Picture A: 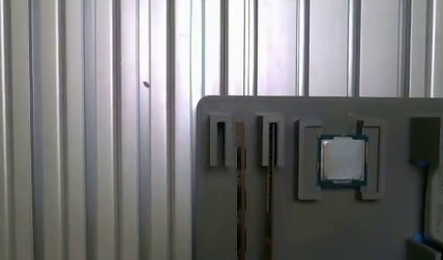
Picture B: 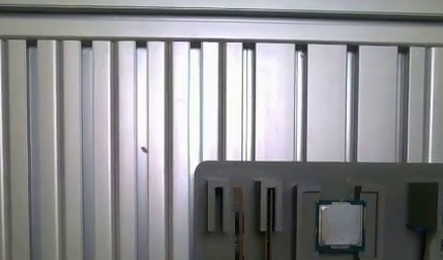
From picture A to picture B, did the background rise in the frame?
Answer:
No
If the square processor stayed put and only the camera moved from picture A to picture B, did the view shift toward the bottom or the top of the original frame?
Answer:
The top
